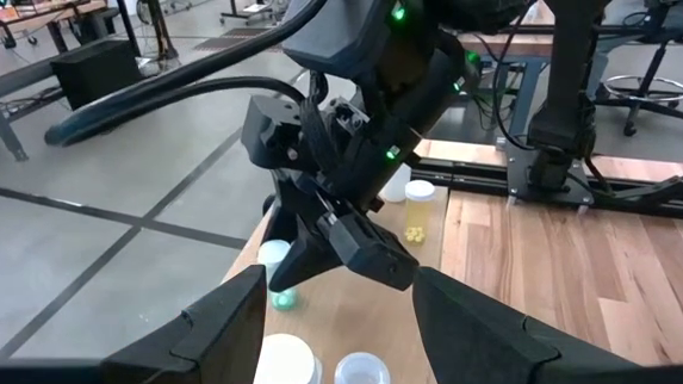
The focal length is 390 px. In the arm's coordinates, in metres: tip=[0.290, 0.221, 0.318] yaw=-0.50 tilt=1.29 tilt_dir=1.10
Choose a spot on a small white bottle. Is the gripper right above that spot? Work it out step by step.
Small white bottle: pixel (361, 376)
Where the gripper would land: below the picture
Offset right in the picture ≈ 0.007 m
Offset up in the picture ≈ 0.050 m
Picture right, in the arm's axes = (cos(yaw), sin(yaw)) = (cos(-0.50), sin(-0.50)) = (0.878, -0.479)
Picture up, in the arm's axes = (-sin(yaw), cos(yaw)) = (0.479, 0.878)
Move = offset right × picture right + offset up × picture up = 0.007 × (0.878, -0.479) + 0.050 × (0.479, 0.878) = (0.030, 0.041) m
Target = tip + move = (0.290, 0.221) + (0.030, 0.041) = (0.320, 0.262) m
Length of the move = √(0.030² + 0.041²) = 0.051 m
Lined up (within 0.02 m)? 0.051 ≥ 0.02, so no
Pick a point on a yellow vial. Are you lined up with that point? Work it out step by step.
Yellow vial: pixel (420, 190)
Where the gripper would land: below the picture
Offset right in the picture ≈ 0.081 m
Offset up in the picture ≈ 0.233 m
Picture right, in the arm's axes = (cos(yaw), sin(yaw)) = (cos(-0.50), sin(-0.50)) = (0.878, -0.479)
Picture up, in the arm's axes = (-sin(yaw), cos(yaw)) = (0.479, 0.878)
Move = offset right × picture right + offset up × picture up = 0.081 × (0.878, -0.479) + 0.233 × (0.479, 0.878) = (0.183, 0.166) m
Target = tip + move = (0.290, 0.221) + (0.183, 0.166) = (0.473, 0.387) m
Length of the move = √(0.183² + 0.166²) = 0.247 m
Lined up (within 0.02 m)? 0.247 ≥ 0.02, so no
